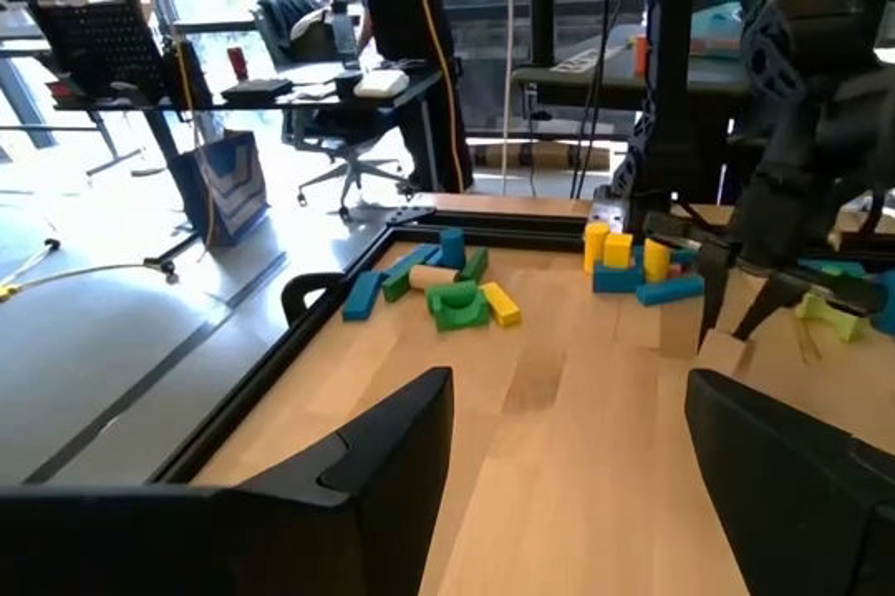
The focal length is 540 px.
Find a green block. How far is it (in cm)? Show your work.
Position in the image: (461, 317)
Opposite edges: (434, 314), (488, 305)
Size in pixels = √((488 - 434)² + (314 - 305)²) = 55 px
Actual size ≈ 6.1 cm
Depth = focal length × actual size / size in pixels = 540 × 6.1 / 55 = 59.9 cm
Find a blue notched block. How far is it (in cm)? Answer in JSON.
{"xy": [358, 307], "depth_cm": 63.0}
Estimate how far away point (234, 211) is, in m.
2.77
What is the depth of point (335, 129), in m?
2.77
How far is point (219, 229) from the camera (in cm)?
272.5
